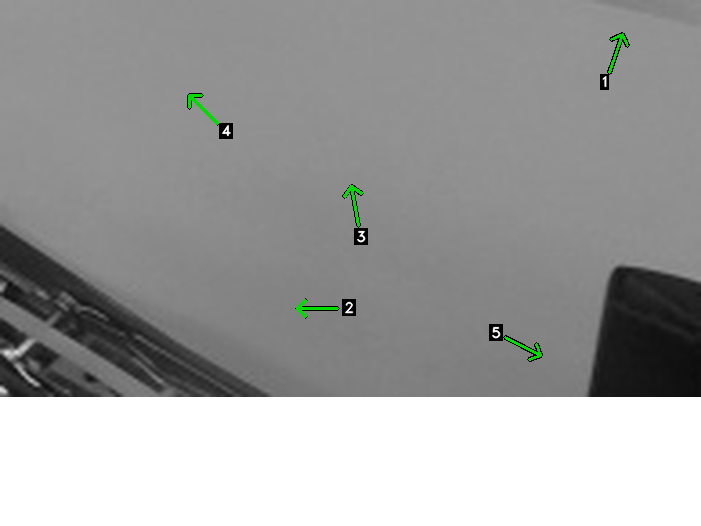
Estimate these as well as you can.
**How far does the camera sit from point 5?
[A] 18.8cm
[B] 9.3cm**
A

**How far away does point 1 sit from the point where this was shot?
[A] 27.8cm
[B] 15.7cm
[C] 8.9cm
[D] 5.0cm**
A

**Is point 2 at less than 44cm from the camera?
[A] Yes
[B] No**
A

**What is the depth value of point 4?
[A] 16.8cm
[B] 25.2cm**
B

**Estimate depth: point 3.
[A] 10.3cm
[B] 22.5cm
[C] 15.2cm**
B

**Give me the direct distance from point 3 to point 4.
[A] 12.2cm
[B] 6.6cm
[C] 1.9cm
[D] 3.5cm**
B

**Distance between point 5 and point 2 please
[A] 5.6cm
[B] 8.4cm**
A

